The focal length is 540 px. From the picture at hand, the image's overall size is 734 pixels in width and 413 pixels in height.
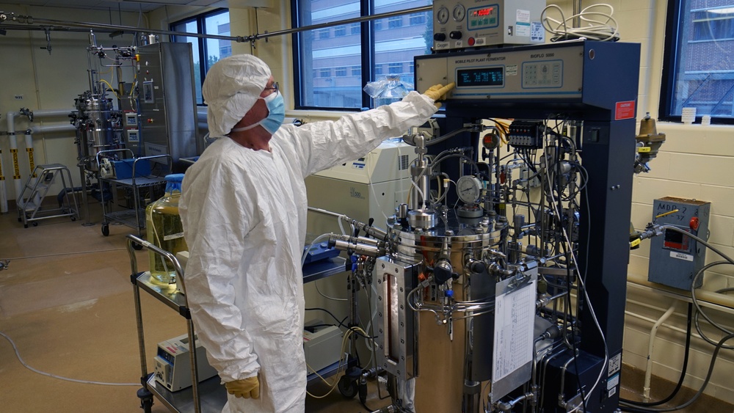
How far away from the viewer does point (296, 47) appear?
16.7 feet

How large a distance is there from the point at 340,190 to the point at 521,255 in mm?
1058

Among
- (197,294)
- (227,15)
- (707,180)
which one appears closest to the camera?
(197,294)

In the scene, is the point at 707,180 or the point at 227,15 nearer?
the point at 707,180

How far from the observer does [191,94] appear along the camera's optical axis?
5.73 m

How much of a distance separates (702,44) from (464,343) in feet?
6.03

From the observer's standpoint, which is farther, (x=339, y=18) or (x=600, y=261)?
(x=339, y=18)

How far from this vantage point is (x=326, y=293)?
2.80 metres

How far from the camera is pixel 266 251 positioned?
61.4 inches

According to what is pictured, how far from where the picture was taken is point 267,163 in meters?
1.59

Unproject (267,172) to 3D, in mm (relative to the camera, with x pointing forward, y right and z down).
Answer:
(1577, -291, -99)

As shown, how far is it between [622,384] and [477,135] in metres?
1.52

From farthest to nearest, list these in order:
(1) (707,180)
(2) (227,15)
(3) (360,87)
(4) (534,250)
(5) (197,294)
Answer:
1. (2) (227,15)
2. (3) (360,87)
3. (1) (707,180)
4. (4) (534,250)
5. (5) (197,294)

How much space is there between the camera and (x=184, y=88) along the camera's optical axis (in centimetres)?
566

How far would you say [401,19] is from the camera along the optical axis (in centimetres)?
406

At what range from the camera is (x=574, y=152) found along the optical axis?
1.66 metres

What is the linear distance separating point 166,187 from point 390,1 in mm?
2482

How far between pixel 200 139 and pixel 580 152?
5.01 m

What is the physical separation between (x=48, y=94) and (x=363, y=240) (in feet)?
22.5

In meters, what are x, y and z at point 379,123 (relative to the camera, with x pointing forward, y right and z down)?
(1.89, 0.05, -0.29)

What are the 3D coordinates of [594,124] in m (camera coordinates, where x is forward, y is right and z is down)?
(1.62, 0.68, -0.25)

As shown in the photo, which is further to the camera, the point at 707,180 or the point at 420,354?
the point at 707,180

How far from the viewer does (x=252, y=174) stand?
1.53 metres
